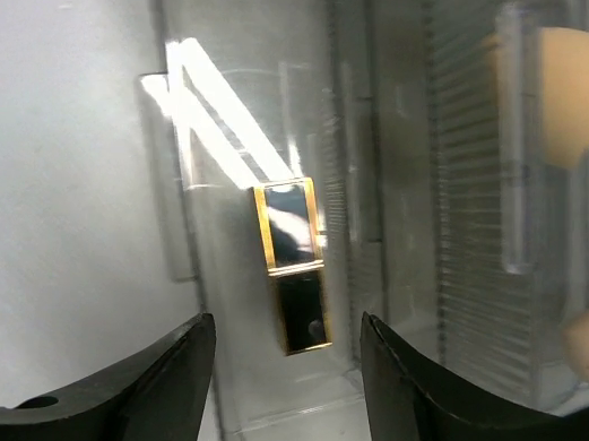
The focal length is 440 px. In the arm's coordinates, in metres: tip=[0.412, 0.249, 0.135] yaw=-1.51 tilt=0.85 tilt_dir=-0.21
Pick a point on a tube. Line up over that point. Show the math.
Tube: pixel (294, 268)
Spot straight below the gripper: (238, 287)
Offset right in the image ≈ 0.012 m
Offset up in the image ≈ 0.016 m
Image right, in the arm's axes = (cos(yaw), sin(yaw)) = (cos(-1.51), sin(-1.51)) = (0.061, -0.998)
Image up, in the arm's axes = (-sin(yaw), cos(yaw)) = (0.998, 0.061)
Move = offset right * image right + offset up * image up = 0.012 * (0.061, -0.998) + 0.016 * (0.998, 0.061) = (0.017, -0.011) m
Goal = tip + move = (0.412, 0.249) + (0.017, -0.011) = (0.429, 0.238) m
Length of the move = sqrt(0.017^2 + (-0.011)^2) = 0.02025 m
Lined up to begin with (within 0.02 m)? 0.02025 >= 0.02, so no
